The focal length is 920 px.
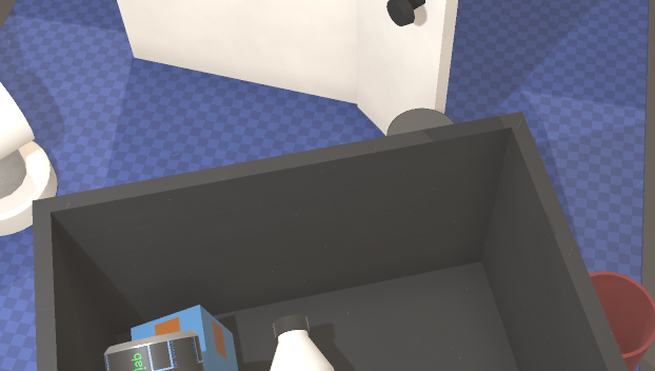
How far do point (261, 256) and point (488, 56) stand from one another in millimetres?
400

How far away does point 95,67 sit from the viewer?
1.052 metres

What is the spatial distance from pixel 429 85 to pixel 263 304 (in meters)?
0.256

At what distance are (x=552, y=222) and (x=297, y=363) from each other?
24.1 cm

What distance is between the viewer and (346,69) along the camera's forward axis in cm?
96.8

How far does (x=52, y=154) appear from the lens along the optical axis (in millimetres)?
987

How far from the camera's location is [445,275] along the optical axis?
0.890 m

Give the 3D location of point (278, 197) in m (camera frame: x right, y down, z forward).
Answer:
(-0.039, 0.010, 0.731)

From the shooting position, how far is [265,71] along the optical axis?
1.010 metres

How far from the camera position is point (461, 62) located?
1.041m

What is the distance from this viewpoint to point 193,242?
2.497 feet

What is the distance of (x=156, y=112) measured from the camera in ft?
3.327

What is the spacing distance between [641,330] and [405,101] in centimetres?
30.5

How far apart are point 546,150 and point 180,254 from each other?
1.366ft

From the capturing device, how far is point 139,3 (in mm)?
977

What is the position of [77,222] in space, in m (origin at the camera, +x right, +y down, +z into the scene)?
(-0.188, 0.028, 0.704)

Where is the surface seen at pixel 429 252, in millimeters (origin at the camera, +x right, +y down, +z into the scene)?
(95, 62, 859)
